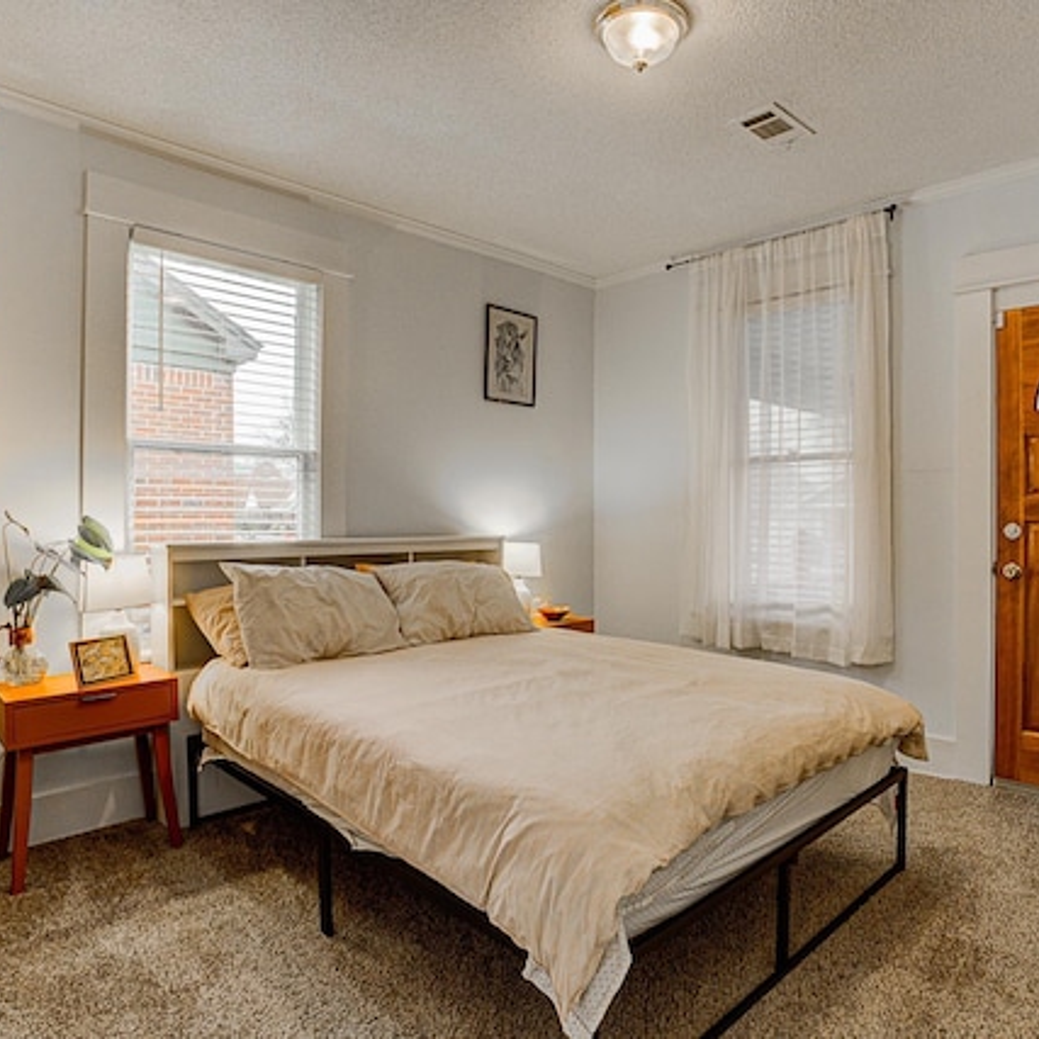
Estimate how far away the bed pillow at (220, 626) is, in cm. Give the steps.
Edge pixels: (218, 585), (235, 667)
Real size: about 31.2 cm
Apparent size = sqrt((235 - 218)^2 + (667 - 585)^2) = 84 px
Focal length: about 770 px
Distance = focal length * real size / apparent size = 770 * 31.2 / 84 = 286.0 cm
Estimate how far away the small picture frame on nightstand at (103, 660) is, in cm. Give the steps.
Edge pixels: (72, 665), (135, 654)
Real size: about 21.9 cm
Apparent size = sqrt((135 - 72)^2 + (665 - 654)^2) = 64 px
Distance = focal length * real size / apparent size = 770 * 21.9 / 64 = 263.5 cm
